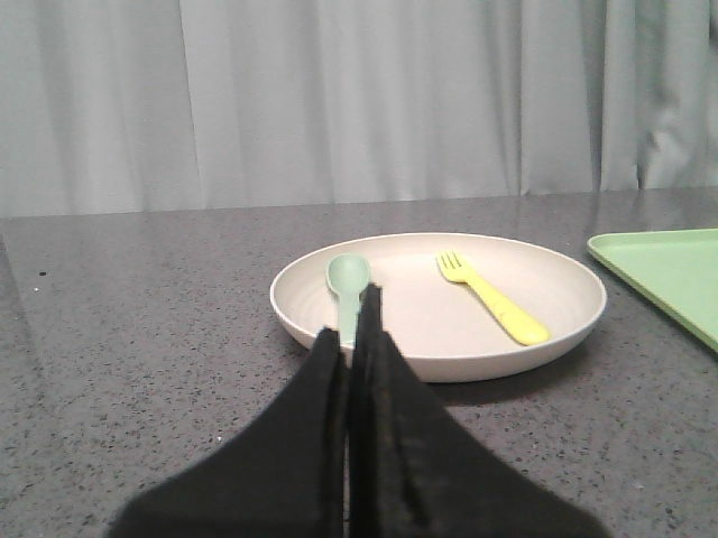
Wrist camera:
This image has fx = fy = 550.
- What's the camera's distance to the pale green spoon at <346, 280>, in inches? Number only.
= 17.2
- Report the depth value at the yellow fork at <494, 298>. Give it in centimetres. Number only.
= 39.7
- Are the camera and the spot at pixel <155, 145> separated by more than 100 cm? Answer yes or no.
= no
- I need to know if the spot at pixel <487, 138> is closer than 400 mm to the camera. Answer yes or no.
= no
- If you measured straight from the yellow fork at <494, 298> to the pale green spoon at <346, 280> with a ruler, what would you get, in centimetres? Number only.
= 11.5
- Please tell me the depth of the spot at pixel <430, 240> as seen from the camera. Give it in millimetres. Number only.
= 495
